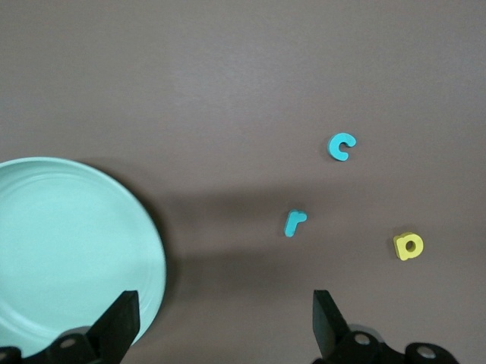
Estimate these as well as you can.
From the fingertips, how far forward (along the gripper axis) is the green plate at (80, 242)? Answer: Around 110 mm forward.
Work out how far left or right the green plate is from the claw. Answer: Approximately 145 mm to the left.
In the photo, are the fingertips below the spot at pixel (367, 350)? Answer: No.
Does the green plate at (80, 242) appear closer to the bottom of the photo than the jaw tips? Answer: No.
